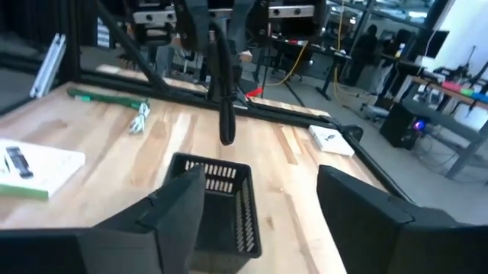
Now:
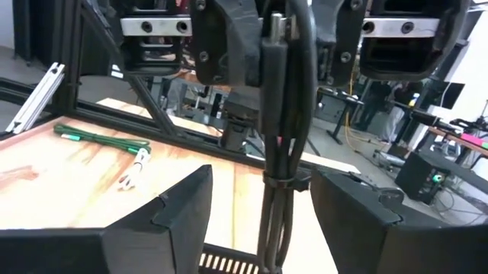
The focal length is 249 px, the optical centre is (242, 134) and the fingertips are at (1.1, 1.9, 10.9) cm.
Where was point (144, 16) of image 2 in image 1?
[147, 10]
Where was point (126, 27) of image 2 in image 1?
[137, 18]
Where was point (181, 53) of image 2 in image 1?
[171, 31]
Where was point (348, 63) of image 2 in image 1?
[264, 35]
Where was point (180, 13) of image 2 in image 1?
[167, 5]
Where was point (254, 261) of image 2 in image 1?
[232, 166]
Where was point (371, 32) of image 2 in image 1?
[278, 14]
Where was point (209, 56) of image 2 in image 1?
[187, 35]
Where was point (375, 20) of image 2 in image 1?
[279, 8]
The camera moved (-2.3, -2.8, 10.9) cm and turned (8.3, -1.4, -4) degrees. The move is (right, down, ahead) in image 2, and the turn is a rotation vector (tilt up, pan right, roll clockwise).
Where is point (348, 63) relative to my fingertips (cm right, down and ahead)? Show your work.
Match in image 1: (264, 35)
Lens distortion: small
Without the rotation = (264, 35) rotated by (-8.3, 1.4, 4) degrees = (274, 76)
Disparity in x = 274 - 348 = -74 px
Pixels from centre = 274 - 242 = 32 px
Depth = (focal length * move right - pixels from centre * move ahead) / disparity = (249 * (-2.3) - 32 * 10.9) / (-74) = (-572.7 - 348.8) / (-74) = -921.5 / (-74) = 12.5 cm
Right of the camera = (x - centre x) * depth / focal length = (348 - 242) * 12.5 / 249 = 5.3 cm
Down from the camera = (y - centre y) * depth / focal length = (63 - 134) * 12.5 / 249 = -3.6 cm
From the fingertips = (right, down, depth) - fingertips = (5.3, -3.6, 12.5) - (1.1, 1.9, 10.9) = (4.2, -5.5, 1.6) cm
Between the fingers? no
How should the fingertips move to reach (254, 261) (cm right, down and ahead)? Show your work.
Match in image 1: (232, 166)
Lens distortion: small
Without the rotation = (232, 166) rotated by (-8.3, 1.4, 4) degrees = (234, 203)
Disparity in y = 203 - 261 = -58 px
Pixels from centre = 203 - 134 = 69 px
Depth = (focal length * move down - pixels from centre * move ahead) / disparity = (249 * (-2.8) - 69 * 10.9) / (-58) = (-697.2 - 752.1) / (-58) = -1449.3 / (-58) = 25.0 cm
Right of the camera = (x - centre x) * depth / focal length = (254 - 242) * 25.0 / 249 = 1.2 cm
Down from the camera = (y - centre y) * depth / focal length = (261 - 134) * 25.0 / 249 = 12.8 cm
From the fingertips = (right, down, depth) - fingertips = (1.2, 12.8, 25.0) - (1.1, 1.9, 10.9) = (0.1, 10.9, 14.1) cm
Between the fingers? no
